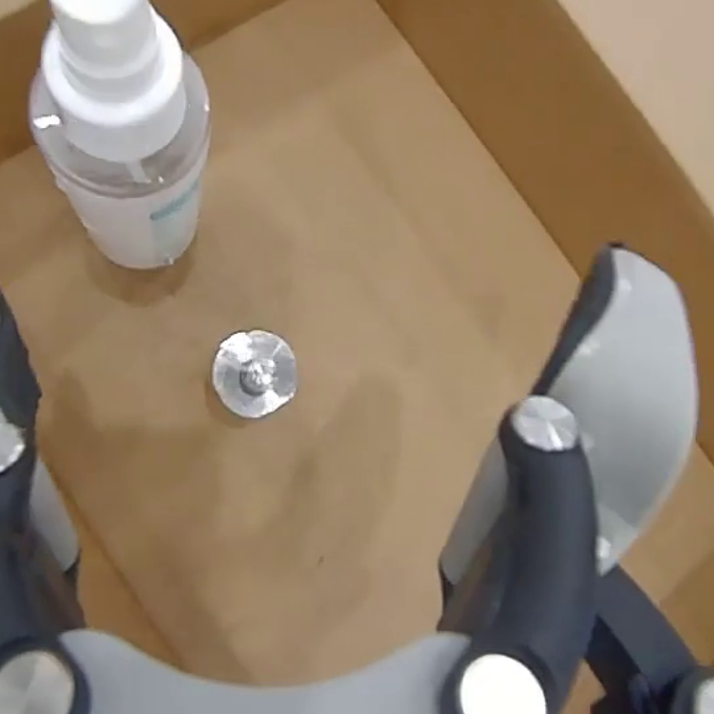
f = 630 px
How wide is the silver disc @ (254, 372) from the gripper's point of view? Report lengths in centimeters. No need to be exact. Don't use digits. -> Three centimetres.
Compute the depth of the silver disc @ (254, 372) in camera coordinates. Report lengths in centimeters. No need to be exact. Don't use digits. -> Twenty-two centimetres.
